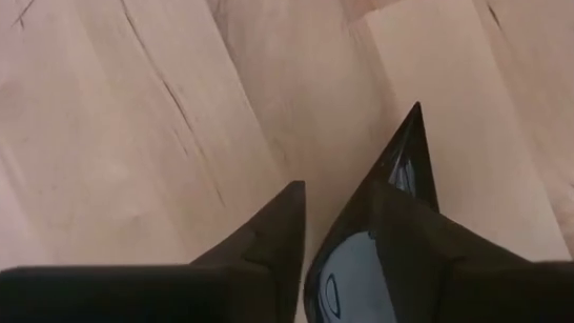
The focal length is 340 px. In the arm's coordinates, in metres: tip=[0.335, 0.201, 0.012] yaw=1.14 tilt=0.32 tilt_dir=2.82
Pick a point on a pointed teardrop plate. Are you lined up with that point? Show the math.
Pointed teardrop plate: at (382, 184)
Where the gripper would land: (338, 181)
Gap right in the picture ≈ 0.011 m
Gap up in the picture ≈ 0.004 m
Picture right, in the arm's axes = (cos(yaw), sin(yaw)) = (cos(1.14), sin(1.14)) = (0.418, 0.909)
Picture up, in the arm's axes = (-sin(yaw), cos(yaw)) = (-0.909, 0.418)
Move = gap right × picture right + gap up × picture up = 0.011 × (0.418, 0.909) + 0.004 × (-0.909, 0.418) = (0.001, 0.012) m
Target = tip + move = (0.335, 0.201) + (0.001, 0.012) = (0.336, 0.213) m
Length of the move = √(0.001² + 0.012²) = 0.012 m
Lined up (within 0.02 m)? 0.012 < 0.02, so yes
